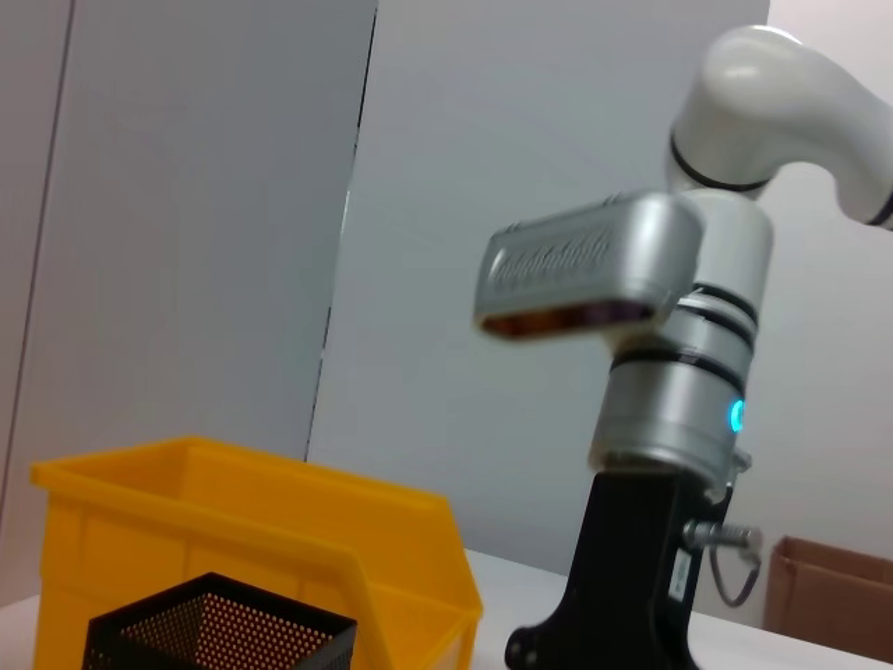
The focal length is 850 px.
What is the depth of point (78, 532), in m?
0.43
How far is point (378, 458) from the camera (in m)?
0.92
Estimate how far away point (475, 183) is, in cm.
89.9
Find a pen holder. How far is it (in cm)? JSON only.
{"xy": [211, 630], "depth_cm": 35.8}
